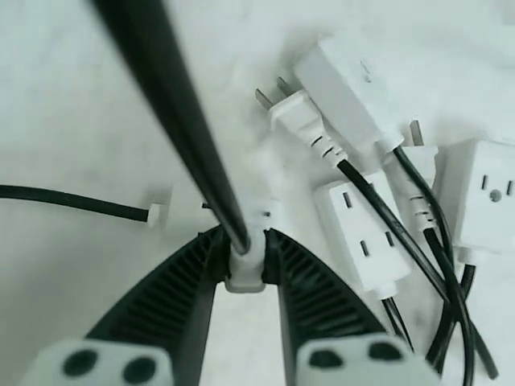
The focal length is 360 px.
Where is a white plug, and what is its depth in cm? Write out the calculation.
Position in the image: (364, 245)
Opposite edges: (318, 189), (396, 289)
Apparent size = √((396 − 318)² + (289 − 189)²) = 127 px
Real size ≈ 5.6 cm
Depth = focal length × real size ÷ apparent size = 360 × 5.6 ÷ 127 = 15.9 cm
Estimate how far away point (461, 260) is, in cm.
16.6
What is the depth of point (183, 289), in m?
0.100
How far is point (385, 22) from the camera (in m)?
0.183
